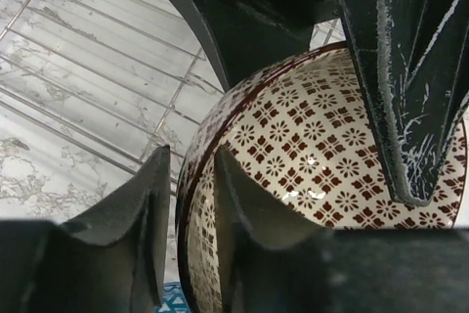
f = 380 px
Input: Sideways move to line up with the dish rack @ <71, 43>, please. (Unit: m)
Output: 0.133 m to the left
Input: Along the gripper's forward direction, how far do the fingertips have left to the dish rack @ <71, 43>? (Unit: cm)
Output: 23.8 cm
